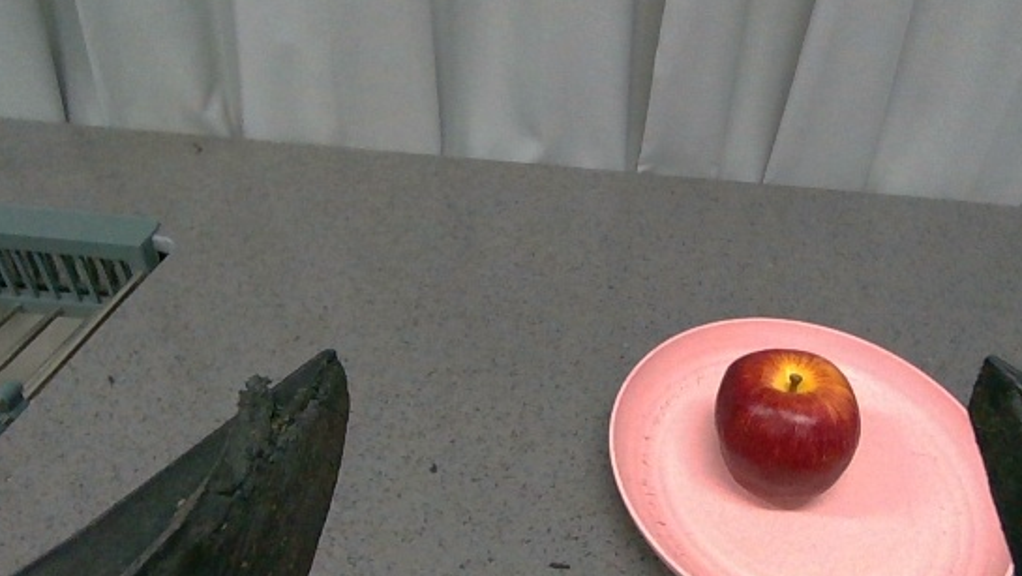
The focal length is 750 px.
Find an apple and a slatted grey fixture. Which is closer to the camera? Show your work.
Apple: at (788, 424), depth: about 38.3 cm
Slatted grey fixture: at (60, 271), depth: about 62.2 cm
Compare the depths: 38.3 < 62.2
Answer: apple
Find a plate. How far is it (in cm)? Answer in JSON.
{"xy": [887, 550], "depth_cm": 40.0}
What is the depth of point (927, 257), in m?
0.658
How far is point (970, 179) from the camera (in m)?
0.733
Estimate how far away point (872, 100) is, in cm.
69.0
